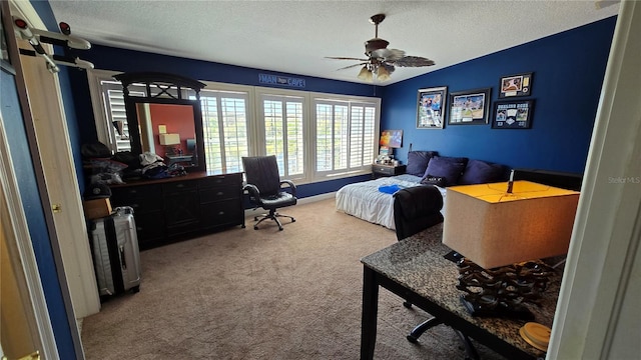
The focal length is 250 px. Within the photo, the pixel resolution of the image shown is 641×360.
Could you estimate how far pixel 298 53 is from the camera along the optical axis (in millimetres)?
3436

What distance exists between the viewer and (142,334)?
1.88 meters

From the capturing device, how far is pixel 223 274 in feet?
8.64

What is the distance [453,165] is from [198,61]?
13.9 ft

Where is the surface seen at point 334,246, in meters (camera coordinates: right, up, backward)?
(0.17, -0.85, -3.26)

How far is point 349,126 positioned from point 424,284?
4475mm

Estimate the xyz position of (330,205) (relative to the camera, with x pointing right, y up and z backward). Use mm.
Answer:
(184, -494, -4918)

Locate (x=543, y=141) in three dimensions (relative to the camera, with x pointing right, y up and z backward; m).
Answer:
(3.05, 0.53, -3.48)

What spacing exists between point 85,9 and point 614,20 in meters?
5.27

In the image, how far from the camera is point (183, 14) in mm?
2295

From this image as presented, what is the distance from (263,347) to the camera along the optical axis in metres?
1.77

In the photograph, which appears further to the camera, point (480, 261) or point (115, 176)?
point (115, 176)

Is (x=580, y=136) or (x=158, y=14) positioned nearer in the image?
(x=158, y=14)

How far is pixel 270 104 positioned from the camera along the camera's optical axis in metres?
4.24

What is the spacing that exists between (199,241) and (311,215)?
1.78 m

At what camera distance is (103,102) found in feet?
9.91

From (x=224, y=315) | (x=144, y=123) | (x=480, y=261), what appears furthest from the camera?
(x=144, y=123)

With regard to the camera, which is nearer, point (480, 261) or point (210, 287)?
point (480, 261)

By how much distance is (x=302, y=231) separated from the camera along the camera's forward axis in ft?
12.2

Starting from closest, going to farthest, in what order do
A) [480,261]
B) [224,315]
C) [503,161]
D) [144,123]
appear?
[480,261]
[224,315]
[144,123]
[503,161]

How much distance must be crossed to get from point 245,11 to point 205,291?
2586mm

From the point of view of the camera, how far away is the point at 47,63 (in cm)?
167

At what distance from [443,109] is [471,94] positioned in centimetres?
51
